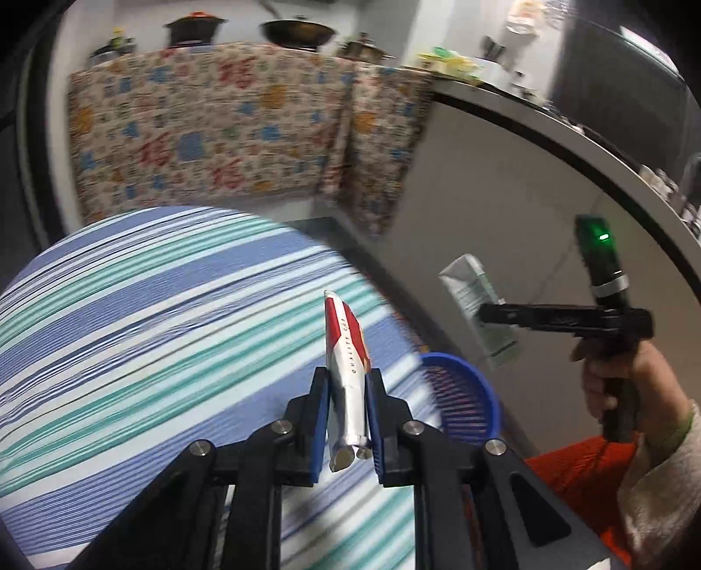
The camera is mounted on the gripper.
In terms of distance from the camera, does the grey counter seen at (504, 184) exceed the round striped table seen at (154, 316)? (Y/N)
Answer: Y
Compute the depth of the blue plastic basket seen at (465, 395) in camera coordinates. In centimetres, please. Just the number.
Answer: 54.7
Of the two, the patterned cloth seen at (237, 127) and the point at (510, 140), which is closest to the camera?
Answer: point at (510, 140)
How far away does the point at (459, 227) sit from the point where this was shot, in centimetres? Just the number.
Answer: 64.0
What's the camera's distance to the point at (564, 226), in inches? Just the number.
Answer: 15.7
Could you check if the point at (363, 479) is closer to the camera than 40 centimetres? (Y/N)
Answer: Y
